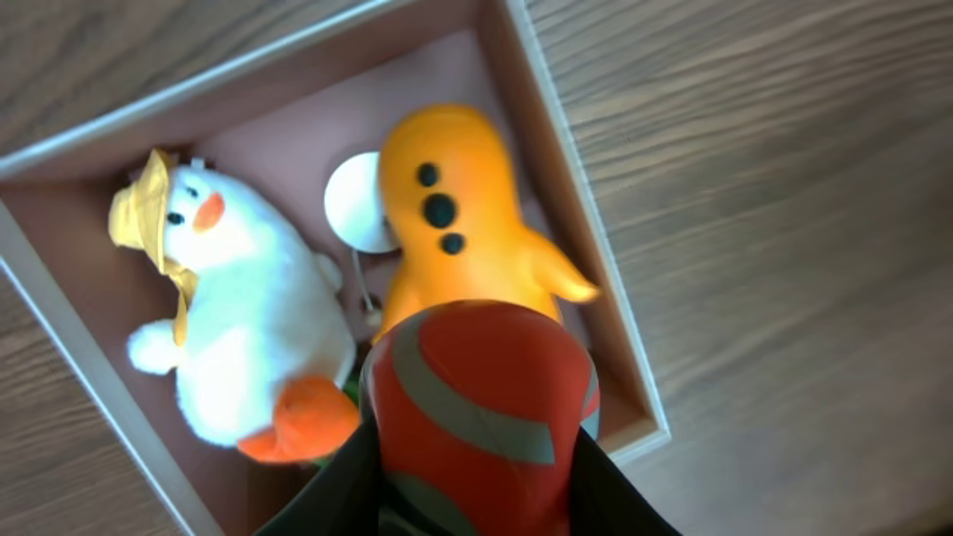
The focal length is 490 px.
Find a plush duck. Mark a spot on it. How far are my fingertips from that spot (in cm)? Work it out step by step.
Where the fingertips would meet: at (473, 440), depth ≈ 9.5 cm
Plush duck: at (256, 341), depth ≈ 19.6 cm
Ahead = object depth - fingertip depth = 19.6 - 9.5 = 10.1 cm
Right of the fingertips ≈ -8.9 cm
Down from the fingertips ≈ -0.4 cm
Total distance = sqrt(ahead^2 + right^2 + down^2) = sqrt(10.1^2 + (-8.9)^2 + (-0.4)^2) = 13.5 cm
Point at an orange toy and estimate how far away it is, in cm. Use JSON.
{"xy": [478, 258], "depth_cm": 19.7}
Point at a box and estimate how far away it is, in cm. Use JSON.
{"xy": [295, 106], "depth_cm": 23.9}
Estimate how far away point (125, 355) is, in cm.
19.1
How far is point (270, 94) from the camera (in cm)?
20.0
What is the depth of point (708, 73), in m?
0.255
